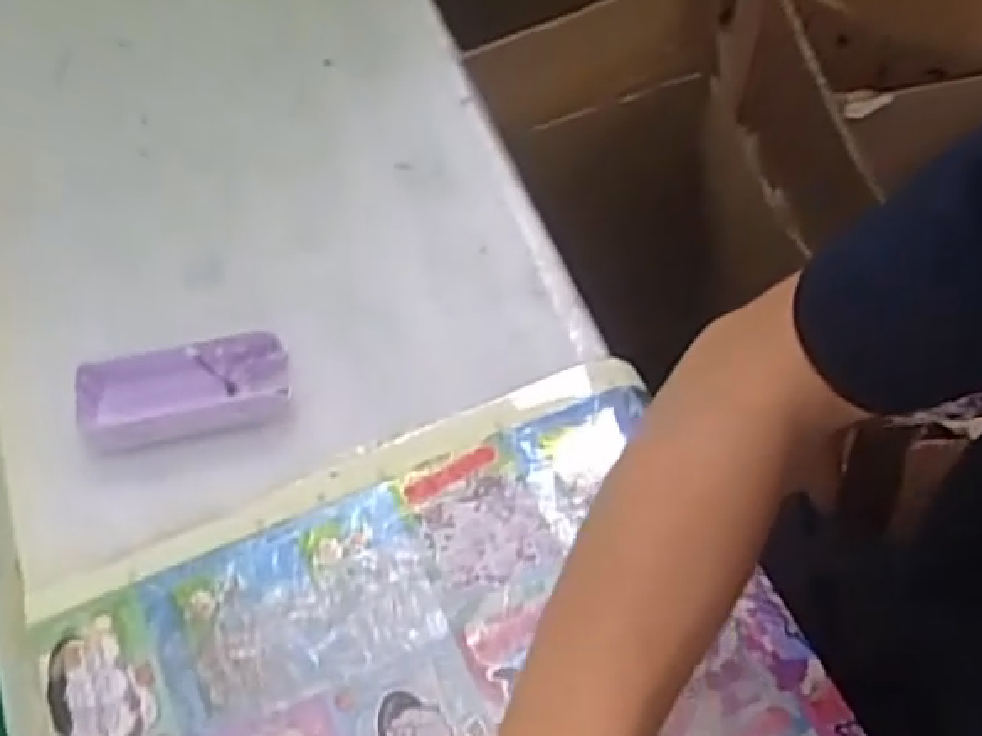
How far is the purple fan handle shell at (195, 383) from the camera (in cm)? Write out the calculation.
Opposite edges: (76, 413), (289, 371)
Physical size ≈ 11.6 cm
Apparent size = sqrt((289 - 76)^2 + (413 - 371)^2) = 217 px
Focal length ≈ 960 px
Distance = focal length * physical size / apparent size = 960 * 11.6 / 217 = 51.3 cm
